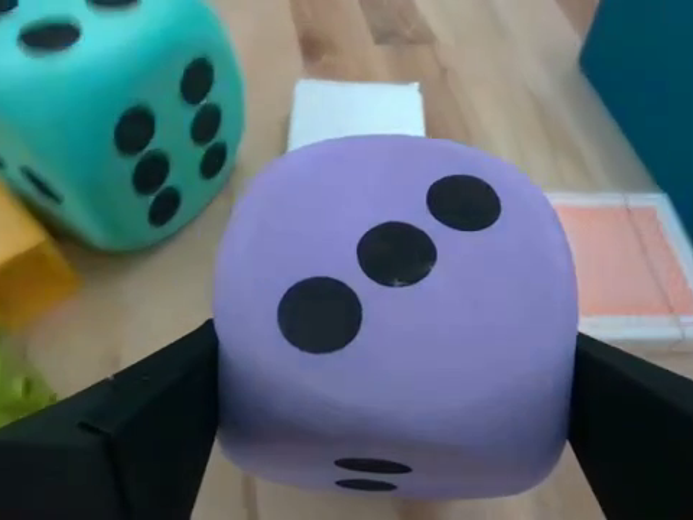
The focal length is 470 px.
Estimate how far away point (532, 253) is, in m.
0.090
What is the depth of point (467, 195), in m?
0.094
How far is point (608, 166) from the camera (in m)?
0.237
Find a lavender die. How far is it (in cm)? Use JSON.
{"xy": [387, 312], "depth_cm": 8.6}
